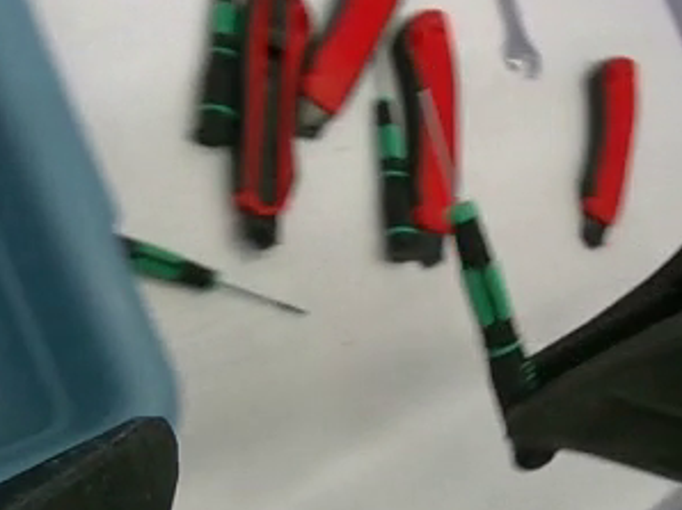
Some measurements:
pixel (305, 21) depth value (centimeters) = 48.3
pixel (49, 284) camera depth (centimeters) = 30.4
lens-to-pixel (344, 456) distance (centimeters) = 42.8
pixel (417, 94) depth value (centimeters) = 51.1
3D dist pixel (305, 21) to pixel (417, 94) (centimeters) = 7.4
